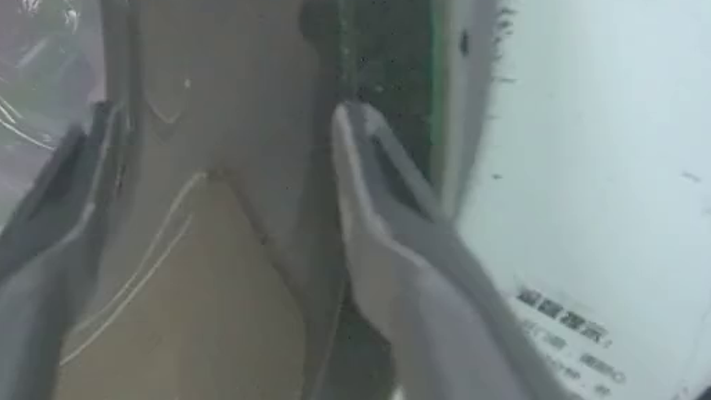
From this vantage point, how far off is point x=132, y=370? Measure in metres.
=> The camera is 0.184 m from point x=132, y=370.
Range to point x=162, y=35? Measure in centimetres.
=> About 13.3 cm from the camera.
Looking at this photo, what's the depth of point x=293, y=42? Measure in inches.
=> 4.8 in or so.
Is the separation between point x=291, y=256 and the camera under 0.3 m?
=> yes
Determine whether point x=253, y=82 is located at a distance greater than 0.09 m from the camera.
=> yes
